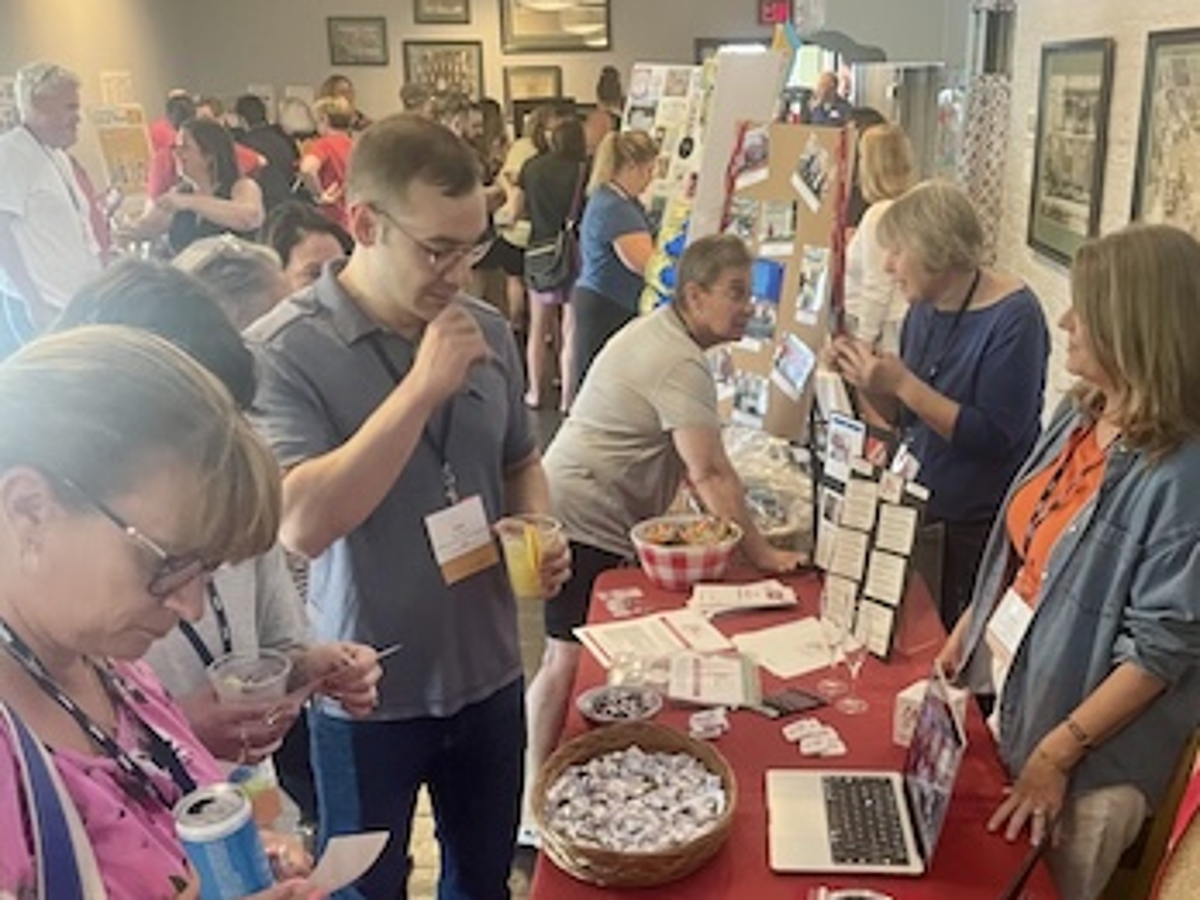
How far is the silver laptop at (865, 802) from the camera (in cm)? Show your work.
Edge pixels: (765, 779), (957, 779)
Actual size ≈ 26.9 cm
Size in the image = 957 - 765 = 192 px
Focal length ≈ 1320 px
Distance = focal length × actual size / size in the image = 1320 × 26.9 / 192 = 184.9 cm
